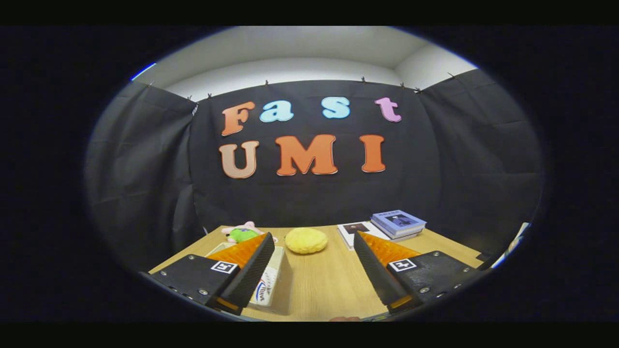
What is the depth value of the surface at (244, 152)?
The camera is 938 millimeters from the surface at (244, 152).

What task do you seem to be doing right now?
Possibly reaching for something on the table.

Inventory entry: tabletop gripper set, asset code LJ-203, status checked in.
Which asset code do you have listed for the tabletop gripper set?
LJ-203

From the camera, how far is the surface at (423, 114)?
Looks like 944 millimeters.

Determine whether the point at pixel (305, 240) or the wooden desk at pixel (328, 285) is closer to the camera.
The wooden desk, it seems.

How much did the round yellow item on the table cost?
I can't tell its price from the image.

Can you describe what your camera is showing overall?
I see a wooden table through a round fisheye view, with my two black and orange gripper fingers reaching in from the bottom. On the table are a round yellow item, a plush-looking toy, a white box and some books. Behind it hangs a black curtain with colourful letters spelling 'Fast UMI'.

Depth to the surface at (347, 237), please.
About 650 millimeters from the camera.

